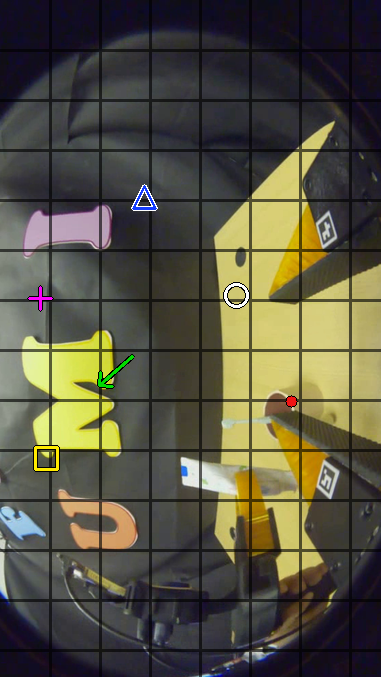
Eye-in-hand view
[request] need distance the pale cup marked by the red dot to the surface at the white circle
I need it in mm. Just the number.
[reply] 345
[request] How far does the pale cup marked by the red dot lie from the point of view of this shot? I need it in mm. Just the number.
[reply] 242
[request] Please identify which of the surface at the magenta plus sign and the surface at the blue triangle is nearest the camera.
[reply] surface at the magenta plus sign
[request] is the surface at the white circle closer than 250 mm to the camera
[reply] no
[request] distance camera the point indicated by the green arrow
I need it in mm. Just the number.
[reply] 496
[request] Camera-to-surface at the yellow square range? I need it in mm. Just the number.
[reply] 443
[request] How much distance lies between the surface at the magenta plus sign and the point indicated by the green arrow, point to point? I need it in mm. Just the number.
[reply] 300
